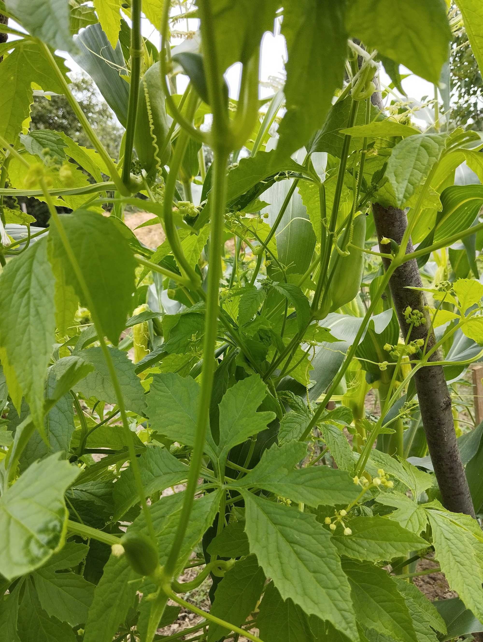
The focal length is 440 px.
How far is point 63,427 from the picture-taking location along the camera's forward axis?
278mm

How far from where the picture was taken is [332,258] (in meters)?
0.35

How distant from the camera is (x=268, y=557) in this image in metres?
0.20

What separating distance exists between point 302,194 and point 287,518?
26cm

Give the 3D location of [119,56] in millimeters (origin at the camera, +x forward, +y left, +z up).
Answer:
(461, 128, 277)

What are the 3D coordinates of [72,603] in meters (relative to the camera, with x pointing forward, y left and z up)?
(0.26, 0.10, -0.16)

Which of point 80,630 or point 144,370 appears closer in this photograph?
point 80,630

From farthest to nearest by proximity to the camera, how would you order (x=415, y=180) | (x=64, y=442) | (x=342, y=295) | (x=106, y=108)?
(x=106, y=108), (x=342, y=295), (x=64, y=442), (x=415, y=180)

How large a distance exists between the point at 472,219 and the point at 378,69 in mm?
457

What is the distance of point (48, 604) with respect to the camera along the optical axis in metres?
0.26

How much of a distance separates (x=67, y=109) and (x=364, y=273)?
532 centimetres

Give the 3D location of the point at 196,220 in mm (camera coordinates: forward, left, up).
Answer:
(294, 30, 67)

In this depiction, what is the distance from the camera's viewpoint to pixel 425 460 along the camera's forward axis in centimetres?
74

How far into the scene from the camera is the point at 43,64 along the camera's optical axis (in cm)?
29

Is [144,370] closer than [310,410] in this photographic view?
No

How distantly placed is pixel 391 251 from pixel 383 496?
0.68 ft

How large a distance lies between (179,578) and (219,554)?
95 cm

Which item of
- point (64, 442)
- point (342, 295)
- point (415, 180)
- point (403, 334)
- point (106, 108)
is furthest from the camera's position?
point (106, 108)

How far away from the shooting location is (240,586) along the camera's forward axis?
28 centimetres

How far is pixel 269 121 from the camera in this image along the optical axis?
413 millimetres

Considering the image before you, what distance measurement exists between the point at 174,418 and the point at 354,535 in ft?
0.46

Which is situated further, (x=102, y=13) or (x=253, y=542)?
(x=102, y=13)

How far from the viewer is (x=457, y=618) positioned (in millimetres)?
545
